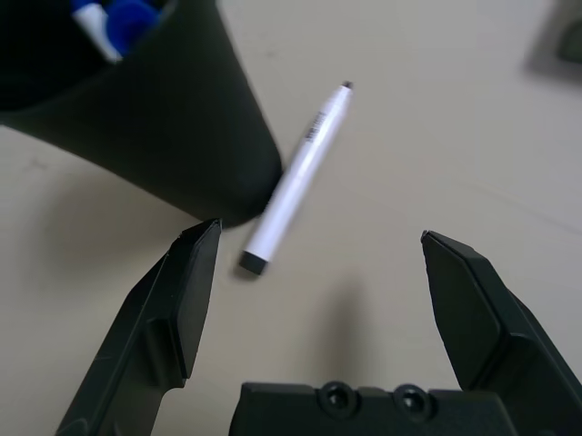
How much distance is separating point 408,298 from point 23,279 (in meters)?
0.240

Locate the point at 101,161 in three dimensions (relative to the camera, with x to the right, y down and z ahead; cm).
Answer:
(-6.1, -1.9, 11.6)

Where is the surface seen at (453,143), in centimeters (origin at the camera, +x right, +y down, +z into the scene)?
(8.1, -3.8, 17.9)

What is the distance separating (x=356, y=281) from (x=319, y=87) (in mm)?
115

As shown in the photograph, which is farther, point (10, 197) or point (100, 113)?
point (10, 197)

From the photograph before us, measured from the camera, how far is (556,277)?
0.492 ft

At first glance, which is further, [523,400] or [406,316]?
[406,316]

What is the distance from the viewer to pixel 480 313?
8.9cm

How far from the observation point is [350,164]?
191mm

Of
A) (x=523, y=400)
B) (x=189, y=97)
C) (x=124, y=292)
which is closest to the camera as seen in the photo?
(x=523, y=400)

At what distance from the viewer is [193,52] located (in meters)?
0.100

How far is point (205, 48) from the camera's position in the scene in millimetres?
103

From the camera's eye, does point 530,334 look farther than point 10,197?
No

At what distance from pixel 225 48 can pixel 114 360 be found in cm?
9.5

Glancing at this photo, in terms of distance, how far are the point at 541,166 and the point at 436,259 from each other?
92 millimetres

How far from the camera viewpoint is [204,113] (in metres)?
0.116

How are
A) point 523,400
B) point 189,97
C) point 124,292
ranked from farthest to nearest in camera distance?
point 124,292, point 189,97, point 523,400

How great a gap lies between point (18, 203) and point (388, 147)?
25.5 cm

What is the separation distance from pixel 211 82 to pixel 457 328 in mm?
102

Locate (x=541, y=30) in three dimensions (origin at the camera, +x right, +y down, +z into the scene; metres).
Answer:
(0.129, -0.098, 0.184)

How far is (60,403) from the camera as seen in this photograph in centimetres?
19.9

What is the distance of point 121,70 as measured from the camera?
0.284ft

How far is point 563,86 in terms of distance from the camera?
0.565 feet
